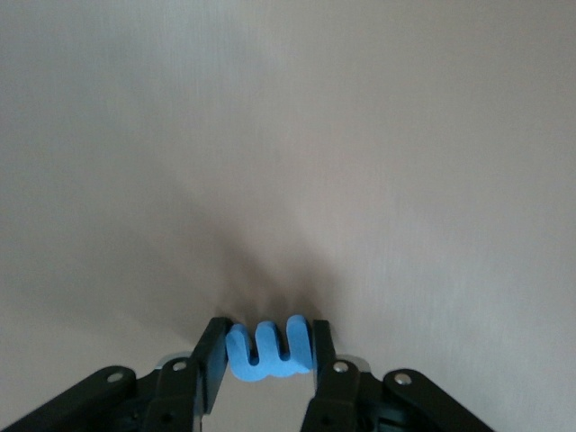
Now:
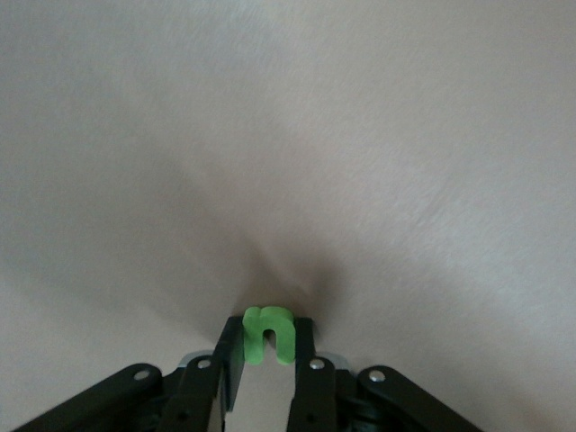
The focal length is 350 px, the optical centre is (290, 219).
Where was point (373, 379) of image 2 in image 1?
on the gripper
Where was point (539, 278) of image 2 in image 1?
out of view
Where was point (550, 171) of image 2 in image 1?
hidden
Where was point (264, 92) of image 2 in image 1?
[83, 348]
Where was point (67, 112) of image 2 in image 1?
out of view
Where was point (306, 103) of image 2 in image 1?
[121, 353]
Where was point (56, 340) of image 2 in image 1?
out of view
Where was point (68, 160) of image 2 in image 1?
out of view
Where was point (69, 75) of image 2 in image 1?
out of view
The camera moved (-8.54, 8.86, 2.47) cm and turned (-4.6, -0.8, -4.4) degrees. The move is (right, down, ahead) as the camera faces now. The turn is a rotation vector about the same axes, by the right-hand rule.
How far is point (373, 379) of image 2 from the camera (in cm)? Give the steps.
In image 1: it moves with the camera, so can't triangulate
Depth by eye: about 10.8 cm
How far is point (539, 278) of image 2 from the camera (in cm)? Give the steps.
In image 1: out of view, so can't triangulate
Depth by eye: about 15.4 cm
